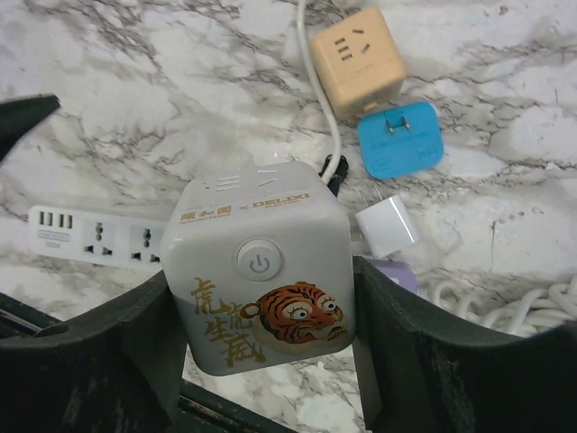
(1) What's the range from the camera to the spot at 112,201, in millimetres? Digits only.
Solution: 357
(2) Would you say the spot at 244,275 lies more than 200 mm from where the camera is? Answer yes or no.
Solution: no
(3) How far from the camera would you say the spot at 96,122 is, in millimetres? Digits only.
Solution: 354
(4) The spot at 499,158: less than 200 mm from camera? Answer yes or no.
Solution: no
